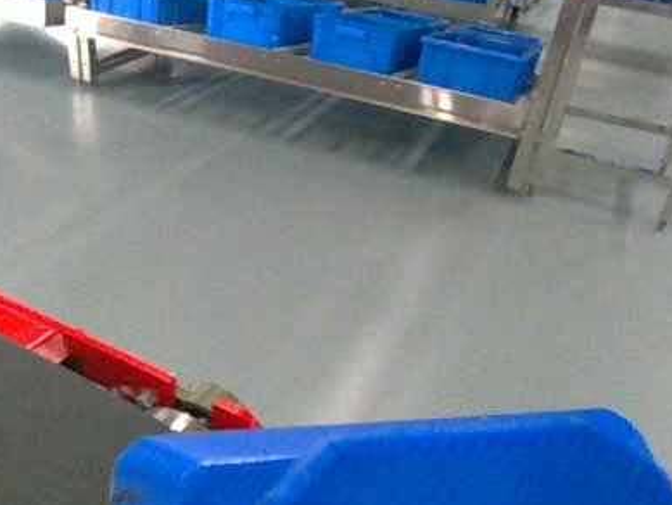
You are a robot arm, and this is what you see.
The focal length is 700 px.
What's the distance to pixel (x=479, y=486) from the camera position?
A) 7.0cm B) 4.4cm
A) 7.0cm

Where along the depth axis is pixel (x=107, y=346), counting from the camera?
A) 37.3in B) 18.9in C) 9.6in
B) 18.9in

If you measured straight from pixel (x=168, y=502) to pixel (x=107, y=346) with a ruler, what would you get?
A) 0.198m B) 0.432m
B) 0.432m

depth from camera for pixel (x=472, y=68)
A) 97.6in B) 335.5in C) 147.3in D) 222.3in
A) 97.6in

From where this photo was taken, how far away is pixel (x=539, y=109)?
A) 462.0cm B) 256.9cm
B) 256.9cm

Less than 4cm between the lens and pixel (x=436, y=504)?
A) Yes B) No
B) No

